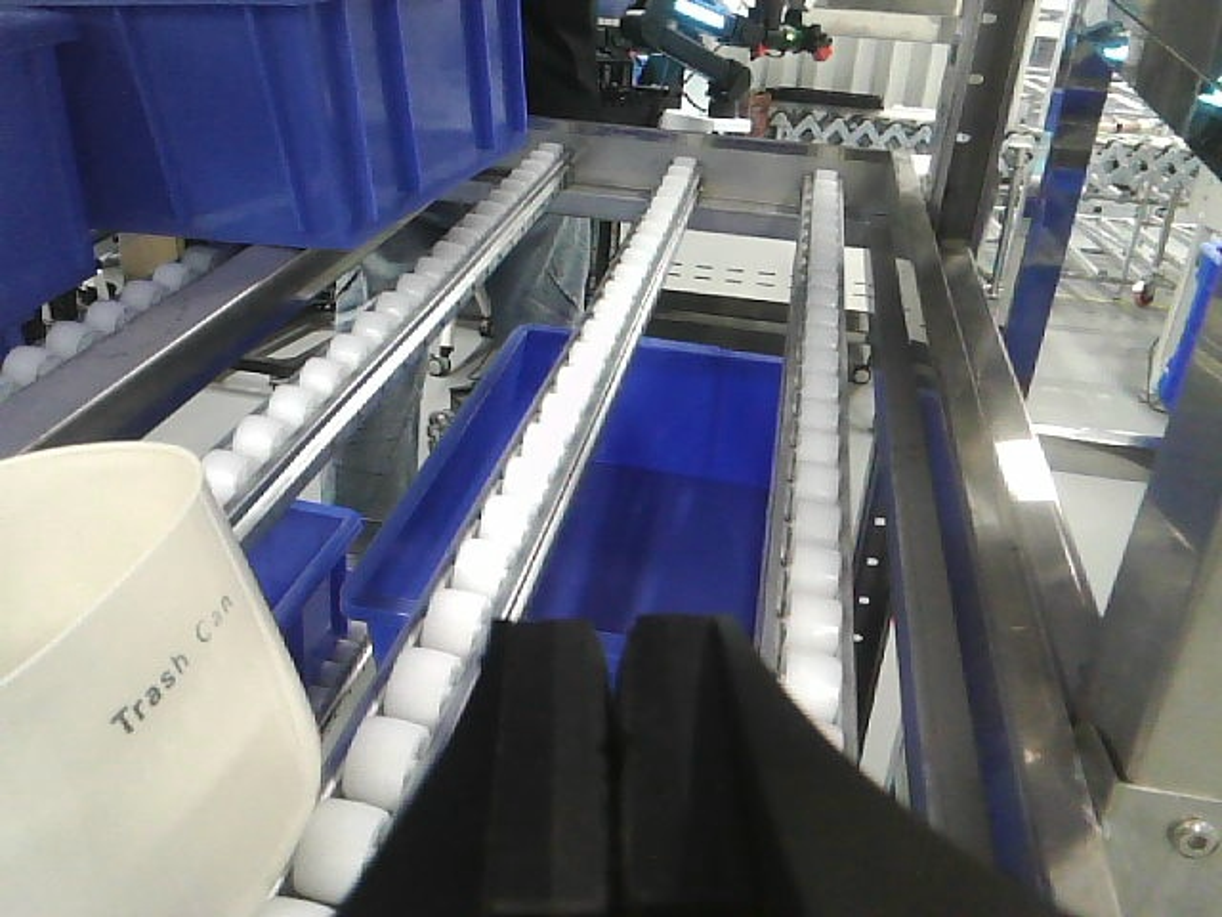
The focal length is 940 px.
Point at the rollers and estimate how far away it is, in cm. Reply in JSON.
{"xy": [451, 621], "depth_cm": 38.6}
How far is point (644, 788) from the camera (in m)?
0.087
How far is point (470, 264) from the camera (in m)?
0.752
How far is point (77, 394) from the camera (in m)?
0.458
